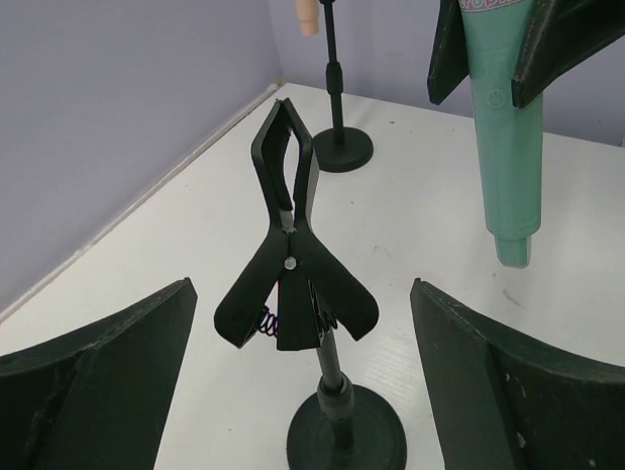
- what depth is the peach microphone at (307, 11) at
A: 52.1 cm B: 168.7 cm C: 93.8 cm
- A
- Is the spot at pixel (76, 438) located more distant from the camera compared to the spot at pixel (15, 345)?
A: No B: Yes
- A
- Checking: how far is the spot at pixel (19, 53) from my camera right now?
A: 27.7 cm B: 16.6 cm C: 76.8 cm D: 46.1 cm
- D
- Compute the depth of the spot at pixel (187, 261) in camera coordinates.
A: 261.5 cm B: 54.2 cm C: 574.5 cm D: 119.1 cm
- B
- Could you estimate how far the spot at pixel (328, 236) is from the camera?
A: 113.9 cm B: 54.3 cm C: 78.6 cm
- B
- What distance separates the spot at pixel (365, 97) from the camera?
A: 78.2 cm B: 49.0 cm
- A
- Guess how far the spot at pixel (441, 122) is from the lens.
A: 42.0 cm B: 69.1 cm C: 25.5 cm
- B
